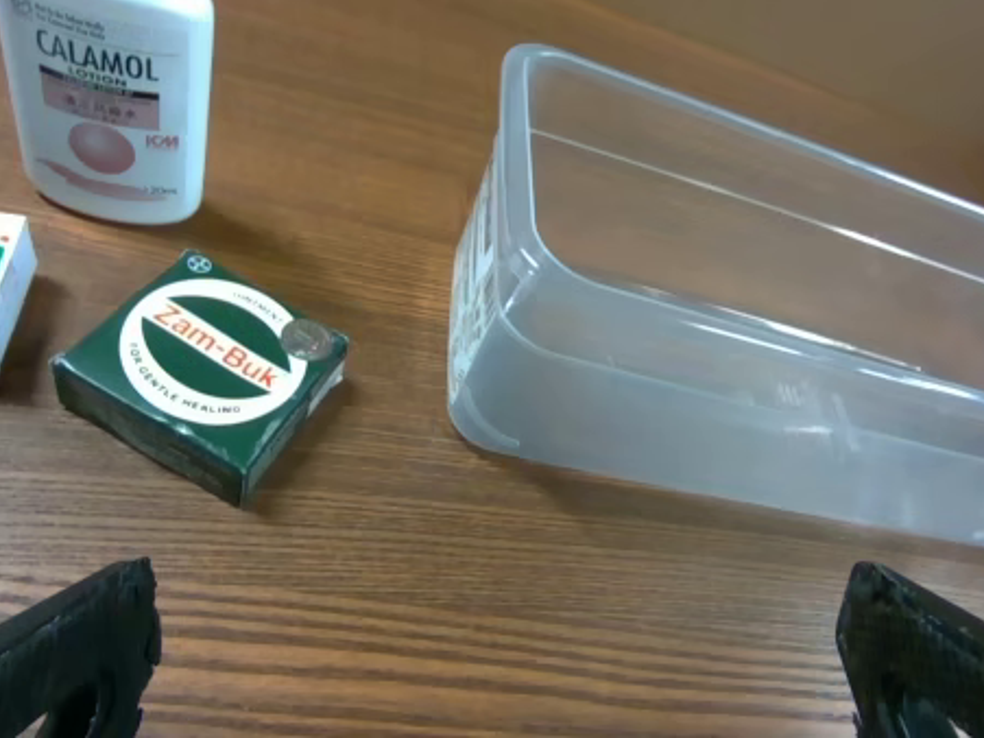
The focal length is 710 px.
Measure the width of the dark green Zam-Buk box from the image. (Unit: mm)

65mm.

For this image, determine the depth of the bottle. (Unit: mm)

208mm.

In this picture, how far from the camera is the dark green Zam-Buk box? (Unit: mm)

216mm.

